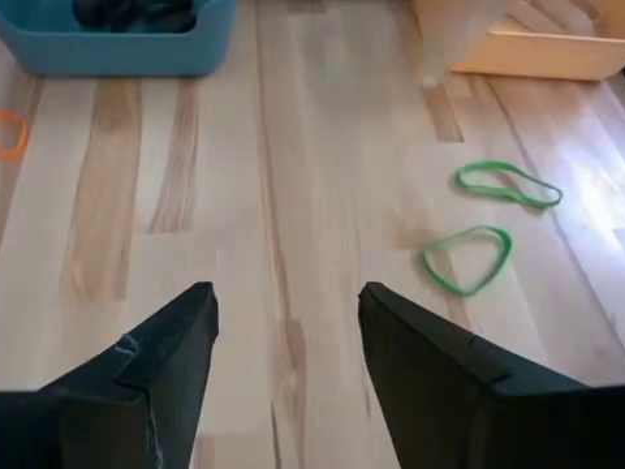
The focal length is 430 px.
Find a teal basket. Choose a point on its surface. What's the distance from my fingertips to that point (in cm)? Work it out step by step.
Where the fingertips would meet: at (296, 303), depth ≈ 10.9 cm
Teal basket: at (55, 50), depth ≈ 32.8 cm
Ahead = object depth − fingertip depth = 32.8 − 10.9 = 21.9 cm
Right of the fingertips ≈ -16.6 cm
Down from the fingertips ≈ -15.9 cm
Distance = √(ahead² + right² + down²) = √(21.9² + (-16.6)² + (-15.9)²) = 31.7 cm
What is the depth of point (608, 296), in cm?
28.3
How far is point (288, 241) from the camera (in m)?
0.293
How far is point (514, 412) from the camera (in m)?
0.054
